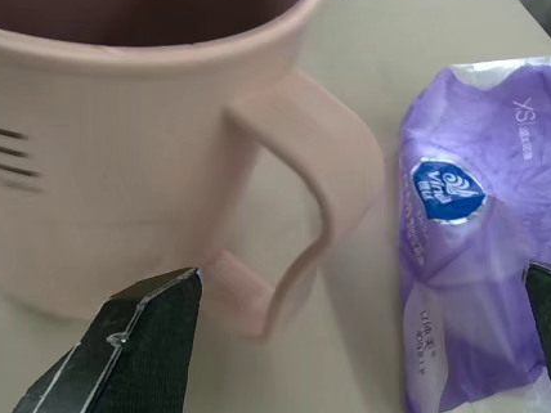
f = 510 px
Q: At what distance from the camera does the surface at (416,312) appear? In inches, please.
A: approximately 5.7 in
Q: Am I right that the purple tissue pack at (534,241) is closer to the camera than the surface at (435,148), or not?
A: yes
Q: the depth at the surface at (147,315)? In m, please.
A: approximately 0.076 m
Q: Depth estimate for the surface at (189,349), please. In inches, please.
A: approximately 3.8 in
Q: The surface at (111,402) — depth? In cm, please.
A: approximately 6.3 cm
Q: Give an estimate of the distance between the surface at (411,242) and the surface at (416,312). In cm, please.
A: approximately 2.3 cm
